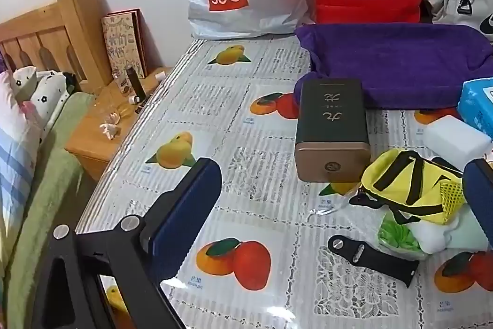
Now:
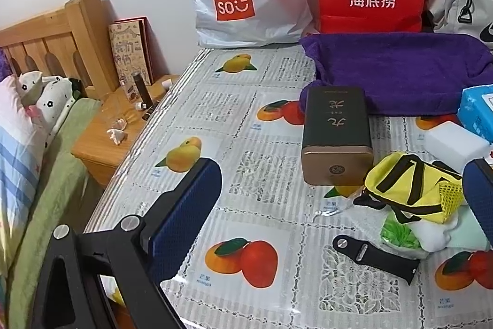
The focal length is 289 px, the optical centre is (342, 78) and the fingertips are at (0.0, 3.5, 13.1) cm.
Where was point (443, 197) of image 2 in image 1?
[444, 197]
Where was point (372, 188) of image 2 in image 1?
[369, 186]
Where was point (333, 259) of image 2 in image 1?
[328, 260]
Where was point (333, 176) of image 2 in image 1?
[328, 173]
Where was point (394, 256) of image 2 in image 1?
[392, 258]
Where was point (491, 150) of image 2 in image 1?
out of view
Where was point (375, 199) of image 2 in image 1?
[373, 199]
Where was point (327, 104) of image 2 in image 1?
[322, 97]
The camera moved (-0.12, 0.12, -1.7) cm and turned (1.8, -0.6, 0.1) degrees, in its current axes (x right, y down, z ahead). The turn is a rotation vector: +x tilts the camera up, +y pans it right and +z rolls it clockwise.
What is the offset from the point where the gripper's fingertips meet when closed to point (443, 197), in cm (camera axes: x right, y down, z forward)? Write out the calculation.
Same point in image 1: (444, 197)
Lens distortion: significant, but it mostly cancels in the depth
Without the rotation = (444, 197) rotated by (-1.8, 0.6, -0.1) degrees = (449, 208)
Disparity in y = 208 - 197 = 11 px
Pixels from centre = 208 - 78 = 130 px
Depth = (focal length * move down - pixels from centre * move ahead) / disparity = (289 * 0.12 - 130 * (-1.7)) / 11 = (34.68 - (-221)) / 11 = 255.68 / 11 = 23.2 cm
Right of the camera: about 9.1 cm
Down from the camera: about 10.7 cm
From the fingertips = (right, down, depth) - fingertips = (9.1, 10.7, 23.2) - (0.0, 3.5, 13.1) = (9.1, 7.2, 10.1) cm
Between the fingers? no
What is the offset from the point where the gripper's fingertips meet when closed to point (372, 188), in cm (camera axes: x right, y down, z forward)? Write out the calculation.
Same point in image 1: (369, 186)
Lens distortion: small
Without the rotation = (369, 186) rotated by (-1.8, 0.6, -0.1) degrees = (373, 197)
Disparity in y = 197 - 188 = 9 px, too small to triangulate
Estimated depth: about 28.3 cm
Right of the camera: about 3.1 cm
Down from the camera: about 11.4 cm
From the fingertips = (right, down, depth) - fingertips = (3.1, 11.4, 28.3) - (0.0, 3.5, 13.1) = (3.1, 7.9, 15.2) cm
Between the fingers? no
